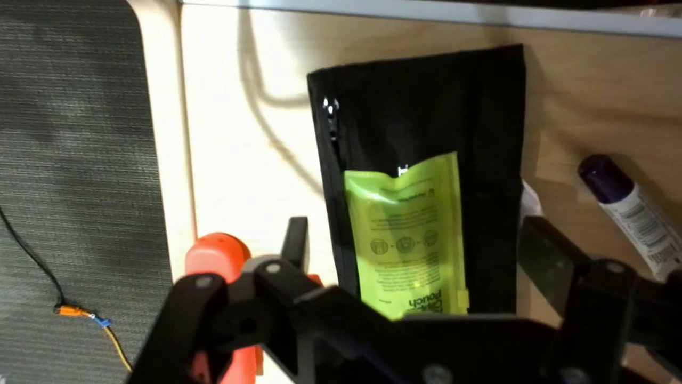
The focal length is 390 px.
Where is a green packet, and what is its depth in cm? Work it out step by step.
Pixel: (406, 207)
Edge pixels: (354, 242), (462, 232)
Span in the image = √((462 − 354)² + (242 − 232)²) = 108 px
Physical span ≈ 5.8 cm
Distance from the camera = focal length × physical span ÷ span in the image = 390 × 5.8 ÷ 108 = 20.9 cm
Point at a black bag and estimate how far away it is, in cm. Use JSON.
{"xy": [408, 110], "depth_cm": 18.5}
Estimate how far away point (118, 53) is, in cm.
94.0
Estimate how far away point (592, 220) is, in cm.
21.1
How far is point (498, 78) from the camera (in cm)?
18.4
